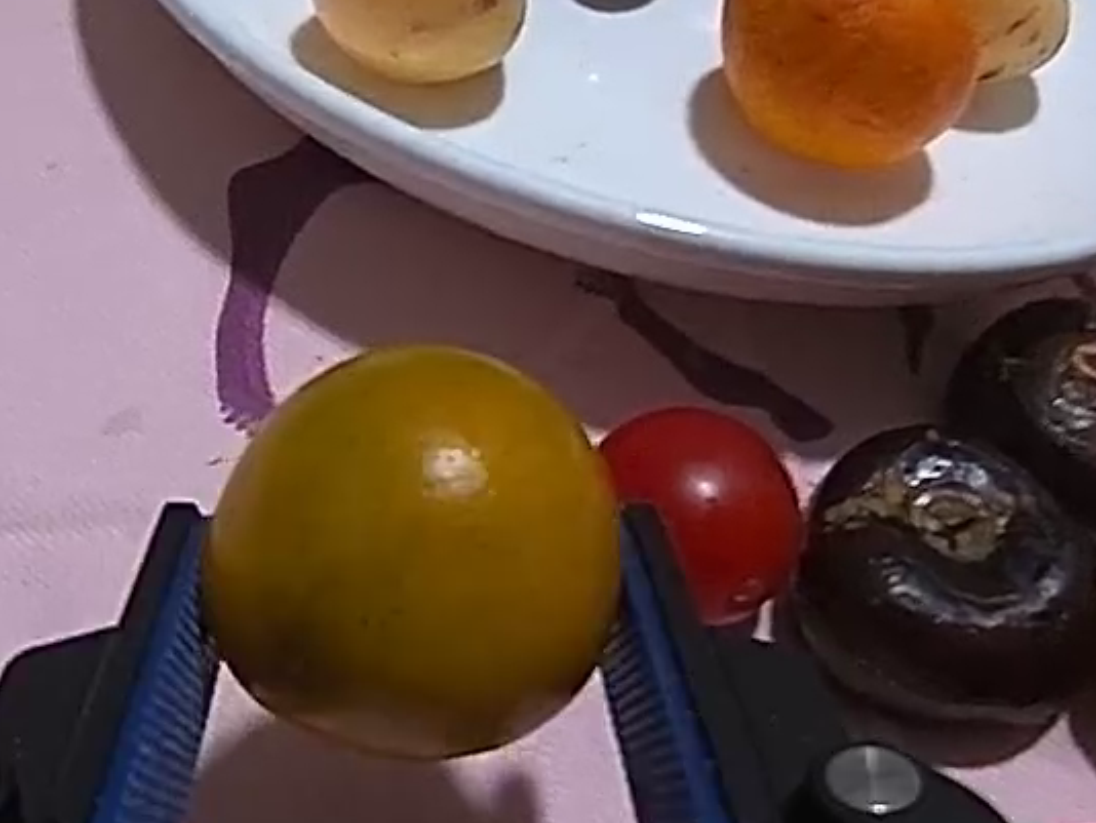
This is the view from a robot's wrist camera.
Which way does the orange near (850, 42) travel if it's shoved inward, toward the photo's middle, right or left?
Left.
If this image were mirrored left-to-right, would the yellow-green fruit near (417, 524) then be to the left or right of the orange near (850, 42)?
Right.
If the yellow-green fruit near (417, 524) is ranked as less distant from the camera than the orange near (850, 42), is that ranking wrong or correct?
Correct.
